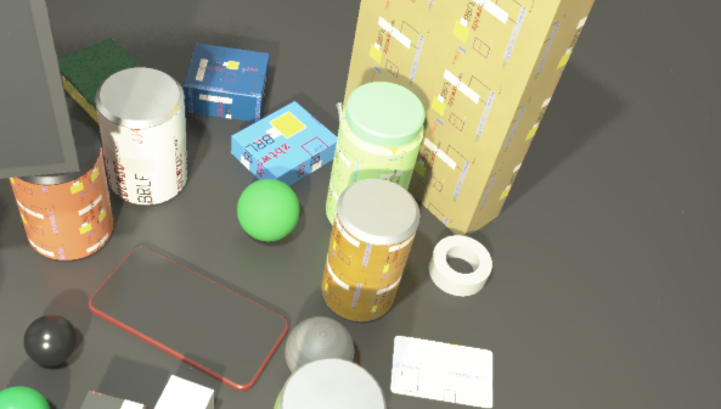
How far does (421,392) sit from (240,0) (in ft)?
1.749

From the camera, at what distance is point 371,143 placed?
2.122 ft

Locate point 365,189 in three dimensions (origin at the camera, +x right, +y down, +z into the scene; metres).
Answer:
(0.004, -0.012, 0.627)

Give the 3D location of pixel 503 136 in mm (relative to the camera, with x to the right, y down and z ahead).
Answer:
(118, -56, 655)

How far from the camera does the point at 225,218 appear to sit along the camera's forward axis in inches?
29.18

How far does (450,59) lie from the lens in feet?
2.165

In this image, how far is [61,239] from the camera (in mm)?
659

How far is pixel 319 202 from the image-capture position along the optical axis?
2.525 ft

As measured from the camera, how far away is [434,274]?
72.4 cm

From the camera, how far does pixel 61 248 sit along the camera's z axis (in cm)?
66.9

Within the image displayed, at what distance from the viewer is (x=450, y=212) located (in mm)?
757

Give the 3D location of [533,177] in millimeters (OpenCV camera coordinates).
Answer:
(181, -29, 833)

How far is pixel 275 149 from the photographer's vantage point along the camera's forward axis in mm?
770
